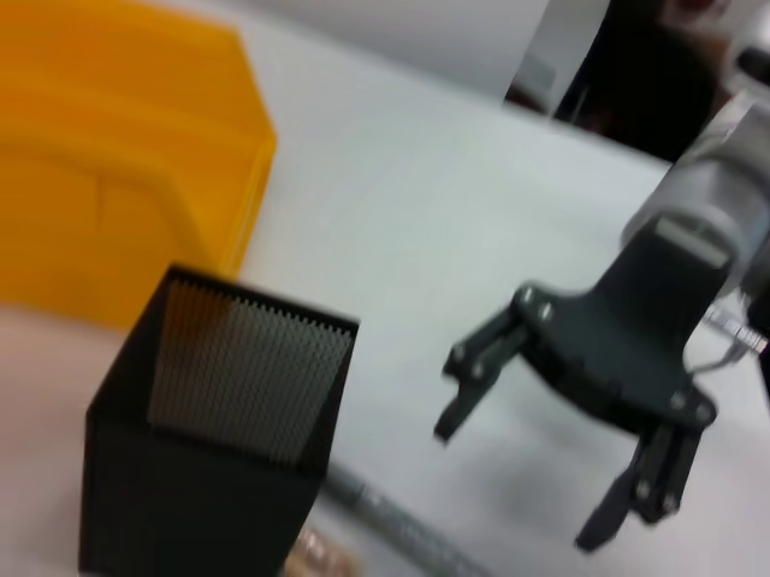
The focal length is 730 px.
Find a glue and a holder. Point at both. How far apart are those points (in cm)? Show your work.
Glue: at (397, 529), depth ≈ 33.6 cm
Holder: at (218, 457), depth ≈ 21.9 cm
Gap across the image ≈ 8.2 cm
Depth gap = 33.6 − 21.9 = 11.7 cm
Distance = √(gap across the image² + depth gap²) = √(8.2² + 11.7²) = 14.3 cm
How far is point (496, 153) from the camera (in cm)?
62.9
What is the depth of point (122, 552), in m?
0.267
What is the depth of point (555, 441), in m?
0.411
